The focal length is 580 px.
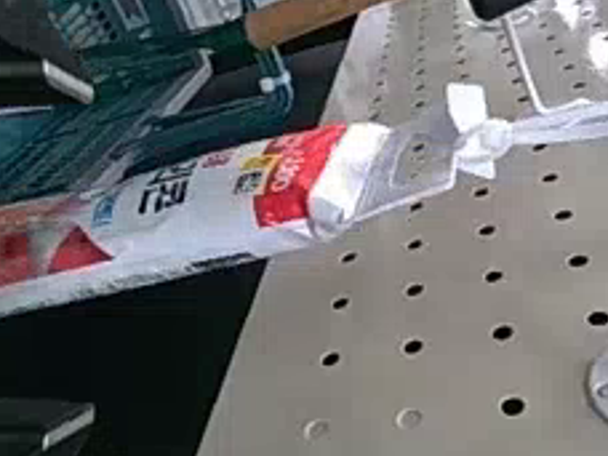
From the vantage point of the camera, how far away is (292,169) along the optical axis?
0.377 feet

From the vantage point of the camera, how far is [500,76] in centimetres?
35.9

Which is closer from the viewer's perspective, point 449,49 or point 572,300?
point 572,300

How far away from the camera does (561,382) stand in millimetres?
155

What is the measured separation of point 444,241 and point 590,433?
10.2 centimetres

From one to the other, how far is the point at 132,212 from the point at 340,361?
96 millimetres

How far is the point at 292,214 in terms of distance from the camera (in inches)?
4.40

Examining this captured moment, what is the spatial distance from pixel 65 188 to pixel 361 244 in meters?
0.198

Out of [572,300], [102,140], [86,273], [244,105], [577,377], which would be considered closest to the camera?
[86,273]

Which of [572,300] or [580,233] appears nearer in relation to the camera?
[572,300]

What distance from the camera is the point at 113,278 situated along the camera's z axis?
0.132 meters

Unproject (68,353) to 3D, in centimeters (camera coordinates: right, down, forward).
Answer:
(-11.4, 6.1, 28.5)

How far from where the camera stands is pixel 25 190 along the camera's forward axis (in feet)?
1.221

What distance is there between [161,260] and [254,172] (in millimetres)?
29

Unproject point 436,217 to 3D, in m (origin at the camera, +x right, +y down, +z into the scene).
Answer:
(0.057, -0.005, 0.245)

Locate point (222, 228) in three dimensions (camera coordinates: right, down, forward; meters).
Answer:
(-0.016, 0.000, 0.118)

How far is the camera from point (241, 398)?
0.196 metres

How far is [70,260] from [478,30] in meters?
0.400

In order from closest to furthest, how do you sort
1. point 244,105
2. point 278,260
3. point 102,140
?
1. point 278,260
2. point 244,105
3. point 102,140

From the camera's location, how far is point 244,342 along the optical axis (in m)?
0.221

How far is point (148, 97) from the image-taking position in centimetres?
46.2

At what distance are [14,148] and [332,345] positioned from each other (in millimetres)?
345

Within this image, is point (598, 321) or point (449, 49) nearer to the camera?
point (598, 321)
